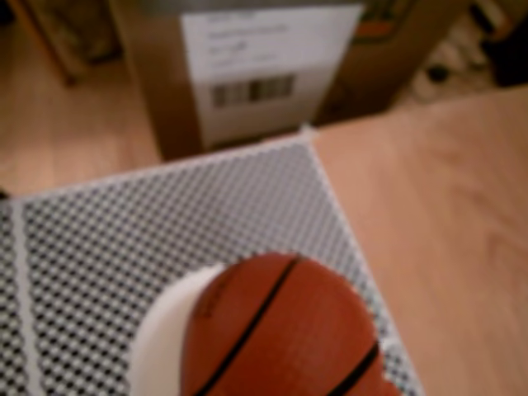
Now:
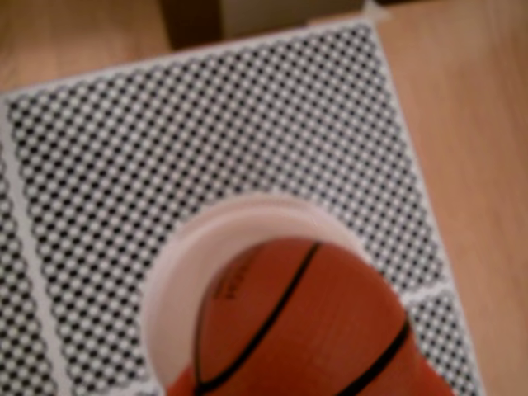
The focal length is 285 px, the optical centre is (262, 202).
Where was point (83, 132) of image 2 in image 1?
[85, 225]
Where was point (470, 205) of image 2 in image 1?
[402, 270]
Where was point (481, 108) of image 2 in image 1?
[397, 194]
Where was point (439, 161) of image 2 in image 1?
[370, 235]
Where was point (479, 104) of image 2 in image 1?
[395, 191]
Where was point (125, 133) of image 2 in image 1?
[120, 225]
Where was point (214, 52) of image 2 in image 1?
[192, 163]
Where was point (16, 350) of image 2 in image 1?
out of view
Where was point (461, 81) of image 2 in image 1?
[379, 175]
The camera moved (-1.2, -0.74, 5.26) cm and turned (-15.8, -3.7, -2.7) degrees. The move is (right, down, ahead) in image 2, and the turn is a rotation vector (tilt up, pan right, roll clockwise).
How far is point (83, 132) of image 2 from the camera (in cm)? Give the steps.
Match in image 1: (85, 225)
Lens distortion: small
Corrected for the turn = (85, 225) rotated by (15.8, 3.7, 2.7) degrees = (107, 138)
Disparity in x = 107 - 83 = 24 px
Pixels from centre = 107 - 262 = -155 px
Depth = (focal length * move right - pixels from centre * move ahead) / disparity = (285 * (-1.2) - (-155) * 5.26) / 24 = (-342 - (-815.3)) / 24 = 473.3 / 24 = 19.7 cm
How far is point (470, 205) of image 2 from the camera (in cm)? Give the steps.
Match in image 1: (402, 270)
Lens distortion: small
Corrected for the turn = (402, 270) rotated by (15.8, 3.7, 2.7) degrees = (419, 198)
Disparity in x = 419 - 470 = -51 px
Pixels from centre = 419 - 262 = 157 px
Depth = (focal length * move right - pixels from centre * move ahead) / disparity = (285 * (-1.2) - 157 * 5.26) / (-51) = (-342 - 825.82) / (-51) = -1167.82 / (-51) = 22.9 cm
